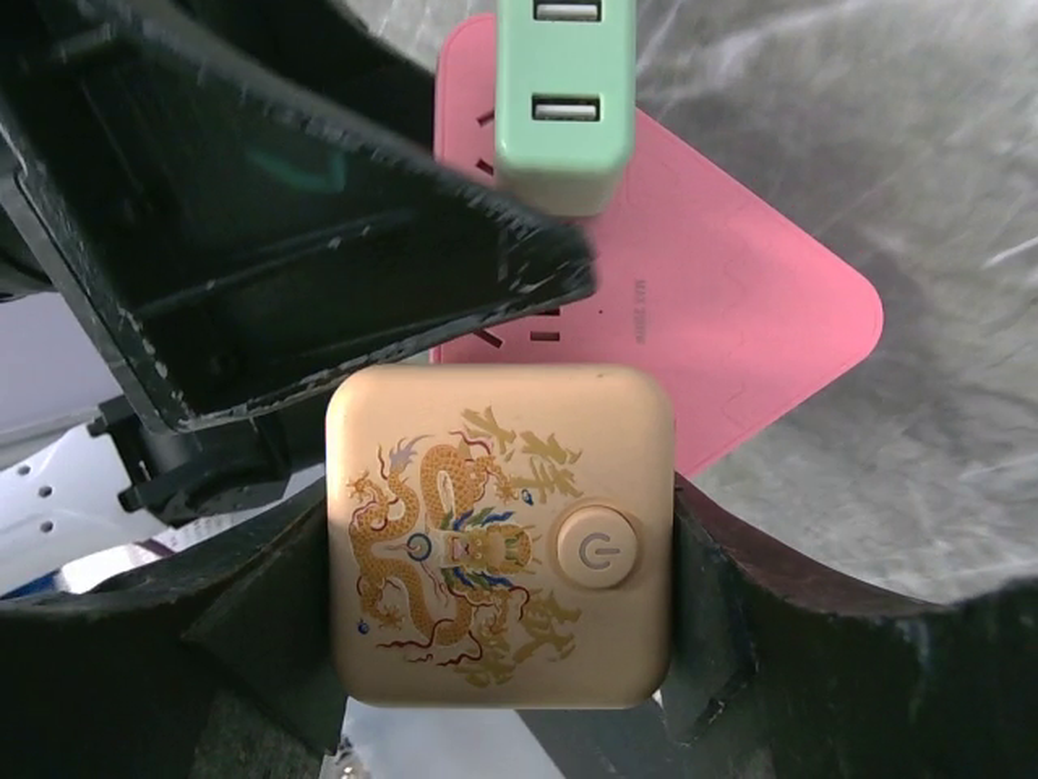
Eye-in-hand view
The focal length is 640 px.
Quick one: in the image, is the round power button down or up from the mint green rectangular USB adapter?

down

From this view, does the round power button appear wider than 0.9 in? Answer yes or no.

no

